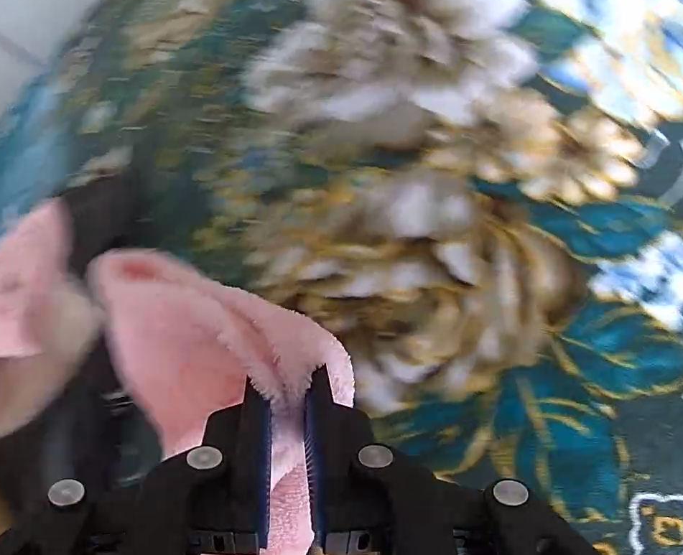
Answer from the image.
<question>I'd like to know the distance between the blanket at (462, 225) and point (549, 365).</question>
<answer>10.5 cm</answer>
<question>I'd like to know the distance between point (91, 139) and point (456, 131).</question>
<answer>56.3 cm</answer>
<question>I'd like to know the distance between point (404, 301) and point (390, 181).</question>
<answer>9.0 cm</answer>
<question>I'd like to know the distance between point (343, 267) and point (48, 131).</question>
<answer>77.5 cm</answer>
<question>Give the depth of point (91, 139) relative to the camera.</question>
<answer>59.0 cm</answer>
